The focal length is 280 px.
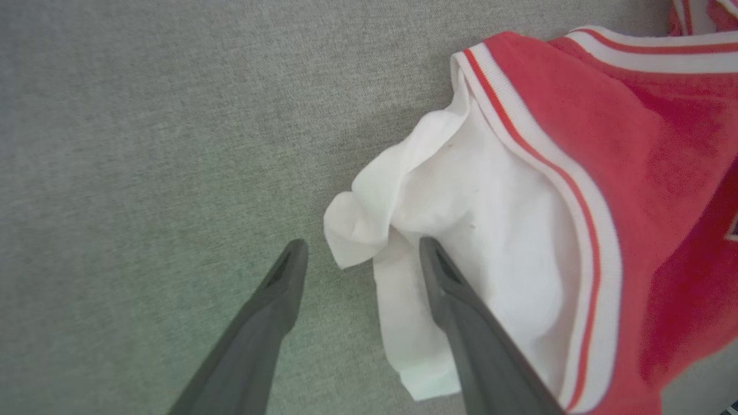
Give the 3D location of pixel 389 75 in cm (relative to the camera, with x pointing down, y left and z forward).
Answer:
(-6.2, -1.1, 14.0)

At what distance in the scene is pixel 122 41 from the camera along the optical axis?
0.12m

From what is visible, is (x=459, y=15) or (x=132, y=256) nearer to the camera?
(x=132, y=256)

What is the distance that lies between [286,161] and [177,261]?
6.3 centimetres

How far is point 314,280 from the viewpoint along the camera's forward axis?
5.04 inches

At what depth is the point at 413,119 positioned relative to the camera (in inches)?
5.48

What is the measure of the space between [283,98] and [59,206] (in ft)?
0.35

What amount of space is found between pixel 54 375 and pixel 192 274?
71 mm

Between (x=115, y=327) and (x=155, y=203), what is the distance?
0.05 metres

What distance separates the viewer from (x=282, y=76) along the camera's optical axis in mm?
132

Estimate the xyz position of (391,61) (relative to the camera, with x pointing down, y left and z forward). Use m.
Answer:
(-0.069, -0.012, 0.141)

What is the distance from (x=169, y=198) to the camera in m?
0.12

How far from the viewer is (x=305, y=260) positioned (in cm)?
9.6

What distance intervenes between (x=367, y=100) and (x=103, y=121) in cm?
11.7

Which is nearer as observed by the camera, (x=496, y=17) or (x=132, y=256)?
(x=132, y=256)

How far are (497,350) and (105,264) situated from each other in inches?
5.86

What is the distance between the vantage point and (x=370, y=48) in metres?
0.14

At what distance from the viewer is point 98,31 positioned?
0.404 feet

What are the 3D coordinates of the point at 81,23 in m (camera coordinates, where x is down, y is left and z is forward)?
(-0.082, 0.131, 0.122)

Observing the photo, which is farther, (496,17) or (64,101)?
(496,17)

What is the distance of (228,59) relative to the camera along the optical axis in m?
0.13
